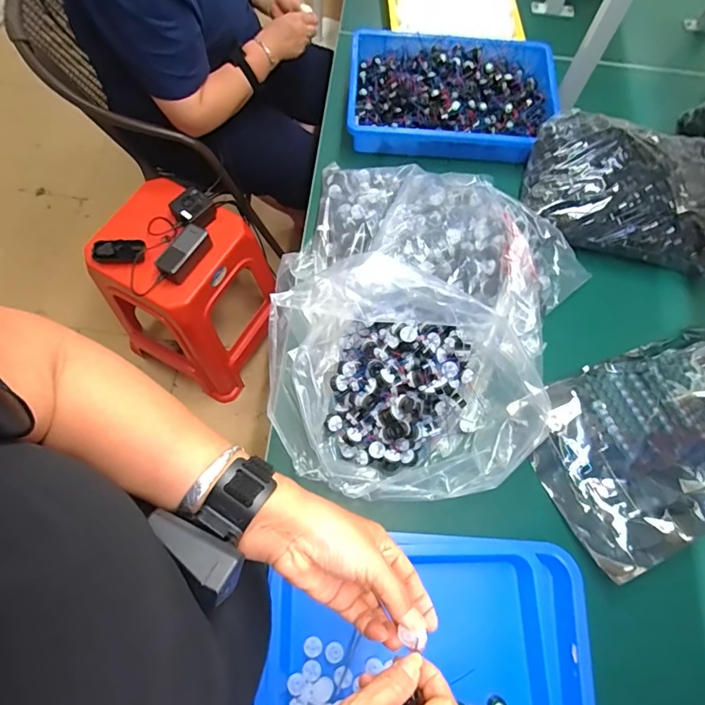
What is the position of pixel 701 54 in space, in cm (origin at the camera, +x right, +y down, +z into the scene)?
(78.4, -66.6, 104.6)

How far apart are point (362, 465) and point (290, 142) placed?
0.928 meters

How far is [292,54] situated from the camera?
1.034 m

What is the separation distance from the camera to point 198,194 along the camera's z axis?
106.5cm

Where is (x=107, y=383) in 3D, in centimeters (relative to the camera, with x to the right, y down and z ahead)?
(-16.4, 2.1, 29.8)

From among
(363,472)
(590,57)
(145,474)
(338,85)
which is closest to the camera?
(145,474)

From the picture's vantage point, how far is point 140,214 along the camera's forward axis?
1064 mm

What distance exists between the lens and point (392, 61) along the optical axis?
0.873 m

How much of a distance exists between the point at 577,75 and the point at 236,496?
918 mm

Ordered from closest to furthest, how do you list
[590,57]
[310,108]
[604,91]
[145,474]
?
[145,474] < [590,57] < [604,91] < [310,108]

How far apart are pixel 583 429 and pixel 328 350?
0.368 metres

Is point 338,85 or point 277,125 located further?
point 277,125

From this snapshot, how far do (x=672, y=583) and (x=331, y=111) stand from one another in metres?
0.972

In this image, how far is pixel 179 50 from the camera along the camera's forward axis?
35.05 inches

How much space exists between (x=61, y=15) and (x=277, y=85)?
1.844 feet

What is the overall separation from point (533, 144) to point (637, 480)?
1.850ft

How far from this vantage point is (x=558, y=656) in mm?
520

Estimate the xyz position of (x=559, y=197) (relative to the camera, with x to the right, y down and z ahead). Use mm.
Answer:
(324, -242, 718)

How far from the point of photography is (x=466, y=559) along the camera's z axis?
0.550 metres

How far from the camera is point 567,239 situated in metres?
0.727

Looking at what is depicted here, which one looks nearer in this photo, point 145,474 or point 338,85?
point 145,474

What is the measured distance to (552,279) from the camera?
27.94 inches
